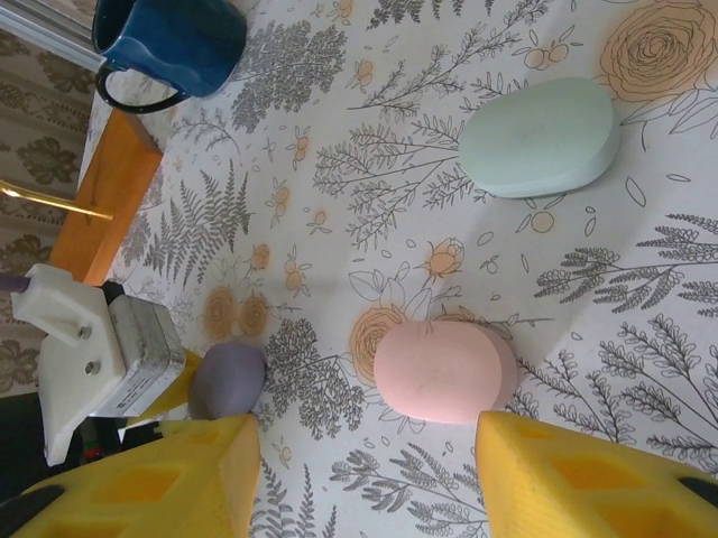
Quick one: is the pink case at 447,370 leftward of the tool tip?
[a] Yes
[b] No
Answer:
b
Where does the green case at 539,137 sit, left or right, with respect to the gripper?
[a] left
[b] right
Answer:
b
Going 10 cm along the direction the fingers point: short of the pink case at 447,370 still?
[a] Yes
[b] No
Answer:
b
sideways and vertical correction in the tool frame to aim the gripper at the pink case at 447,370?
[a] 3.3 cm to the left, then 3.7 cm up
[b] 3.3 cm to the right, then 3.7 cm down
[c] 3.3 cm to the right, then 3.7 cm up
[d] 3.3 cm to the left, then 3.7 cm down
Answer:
b
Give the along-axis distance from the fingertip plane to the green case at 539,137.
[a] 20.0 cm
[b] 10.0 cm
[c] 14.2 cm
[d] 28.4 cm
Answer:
b
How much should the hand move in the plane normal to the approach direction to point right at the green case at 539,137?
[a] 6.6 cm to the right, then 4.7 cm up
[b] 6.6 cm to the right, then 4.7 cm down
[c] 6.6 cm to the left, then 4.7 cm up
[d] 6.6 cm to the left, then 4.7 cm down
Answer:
a
